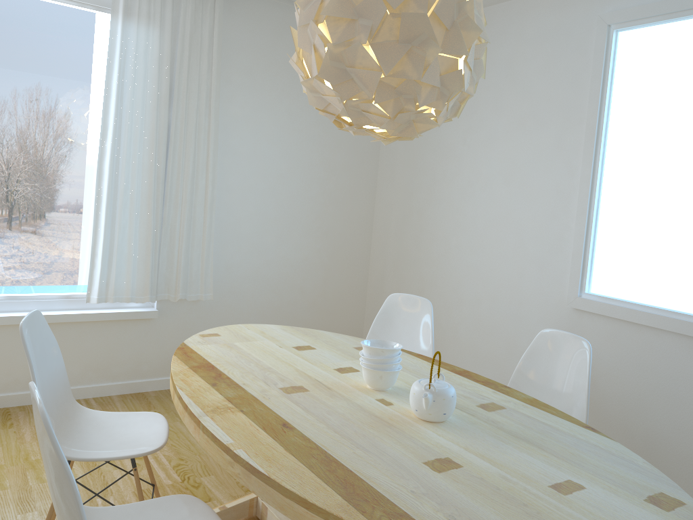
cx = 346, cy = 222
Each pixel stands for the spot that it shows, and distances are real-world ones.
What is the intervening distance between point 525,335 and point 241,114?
235 cm

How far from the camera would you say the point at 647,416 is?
293cm

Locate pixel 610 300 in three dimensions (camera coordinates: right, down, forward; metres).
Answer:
(1.36, 0.41, 3.08)

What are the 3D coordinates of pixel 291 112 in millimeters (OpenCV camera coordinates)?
(-399, -792, 4336)

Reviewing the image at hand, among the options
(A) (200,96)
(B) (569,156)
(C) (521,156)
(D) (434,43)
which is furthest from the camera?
(A) (200,96)

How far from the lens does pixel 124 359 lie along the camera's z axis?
383 cm

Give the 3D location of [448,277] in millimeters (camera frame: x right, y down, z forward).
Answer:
(698, 382, 4108)

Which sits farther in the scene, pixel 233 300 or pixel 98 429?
pixel 233 300

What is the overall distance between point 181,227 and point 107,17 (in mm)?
1364

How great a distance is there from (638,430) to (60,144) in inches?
140

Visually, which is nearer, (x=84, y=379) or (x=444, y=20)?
(x=444, y=20)

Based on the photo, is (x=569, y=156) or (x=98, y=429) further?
(x=569, y=156)

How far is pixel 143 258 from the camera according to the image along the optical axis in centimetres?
372

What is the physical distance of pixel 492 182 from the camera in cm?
382

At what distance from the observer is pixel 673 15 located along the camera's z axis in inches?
114

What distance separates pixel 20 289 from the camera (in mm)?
3545

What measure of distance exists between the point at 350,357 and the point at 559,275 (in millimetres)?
1488

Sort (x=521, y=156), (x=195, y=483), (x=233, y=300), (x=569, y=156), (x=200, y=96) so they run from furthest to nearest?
(x=233, y=300)
(x=200, y=96)
(x=521, y=156)
(x=569, y=156)
(x=195, y=483)

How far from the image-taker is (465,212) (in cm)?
400

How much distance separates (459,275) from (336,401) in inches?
87.0

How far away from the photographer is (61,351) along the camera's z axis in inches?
142

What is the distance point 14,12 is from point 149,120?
36.3 inches

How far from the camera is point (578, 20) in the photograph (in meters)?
3.35
